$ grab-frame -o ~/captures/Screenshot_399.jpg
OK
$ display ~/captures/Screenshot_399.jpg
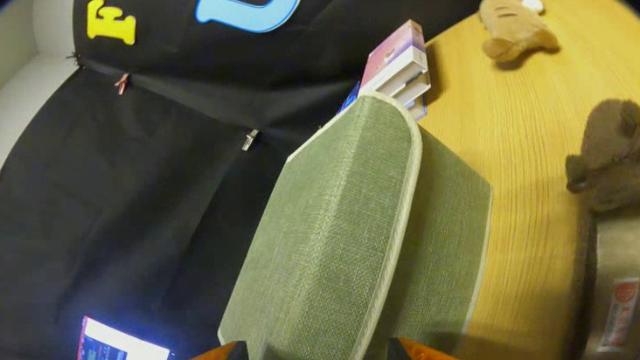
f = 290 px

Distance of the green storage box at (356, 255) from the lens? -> 15.9 cm
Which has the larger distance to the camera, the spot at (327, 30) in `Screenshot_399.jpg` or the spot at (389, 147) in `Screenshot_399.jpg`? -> the spot at (327, 30) in `Screenshot_399.jpg`
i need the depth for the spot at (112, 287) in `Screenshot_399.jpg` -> 77.3 cm
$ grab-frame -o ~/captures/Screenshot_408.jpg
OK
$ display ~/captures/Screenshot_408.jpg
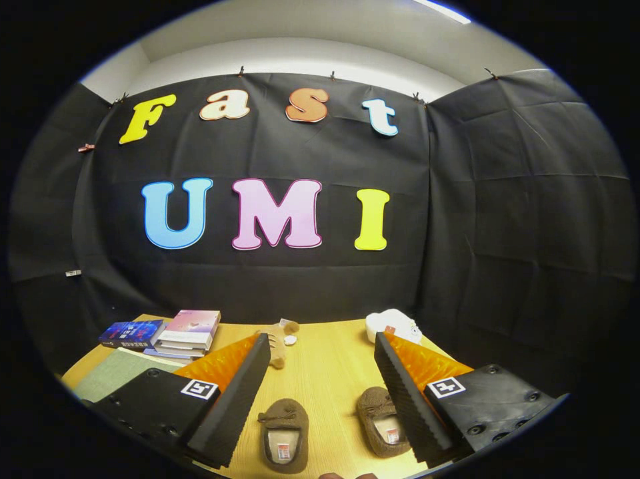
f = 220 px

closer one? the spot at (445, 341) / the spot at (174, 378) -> the spot at (174, 378)
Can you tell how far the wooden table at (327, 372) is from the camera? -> 47.3 cm
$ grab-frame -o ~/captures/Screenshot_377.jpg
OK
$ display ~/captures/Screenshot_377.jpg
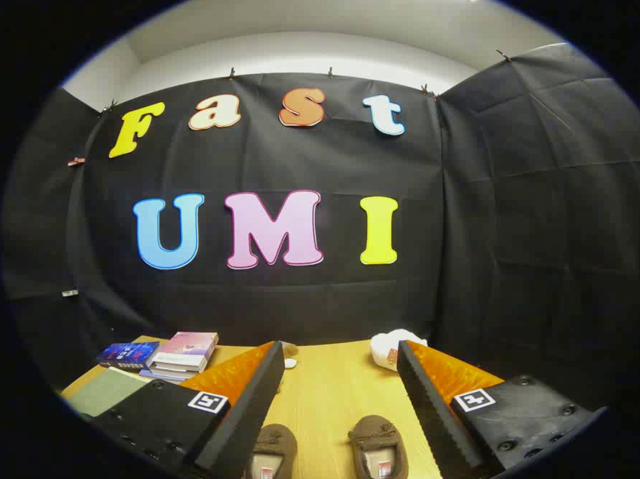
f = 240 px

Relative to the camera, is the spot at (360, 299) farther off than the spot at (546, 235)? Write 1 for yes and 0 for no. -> 1
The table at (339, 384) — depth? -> 51.0 cm
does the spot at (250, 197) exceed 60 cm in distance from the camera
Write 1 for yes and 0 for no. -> 1
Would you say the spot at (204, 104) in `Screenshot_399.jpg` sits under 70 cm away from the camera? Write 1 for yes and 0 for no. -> 0
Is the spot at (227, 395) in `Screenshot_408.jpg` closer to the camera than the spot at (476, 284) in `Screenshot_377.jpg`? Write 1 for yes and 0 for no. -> 1
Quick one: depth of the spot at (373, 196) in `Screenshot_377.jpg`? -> 92.8 cm
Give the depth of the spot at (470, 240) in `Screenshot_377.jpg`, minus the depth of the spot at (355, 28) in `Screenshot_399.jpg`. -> 15.8 cm
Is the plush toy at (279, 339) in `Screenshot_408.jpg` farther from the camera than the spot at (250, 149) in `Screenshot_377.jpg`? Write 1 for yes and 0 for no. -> 0
